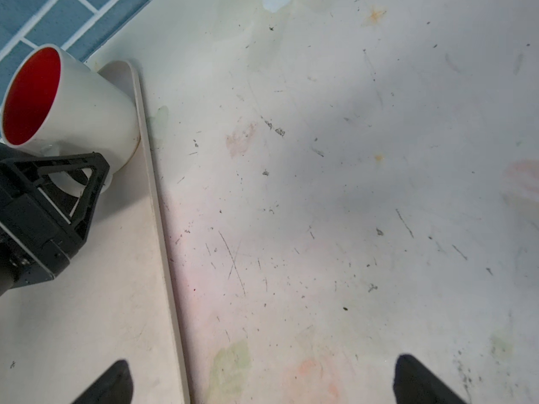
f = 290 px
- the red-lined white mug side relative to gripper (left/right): Left.
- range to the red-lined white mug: 21.9 centimeters.
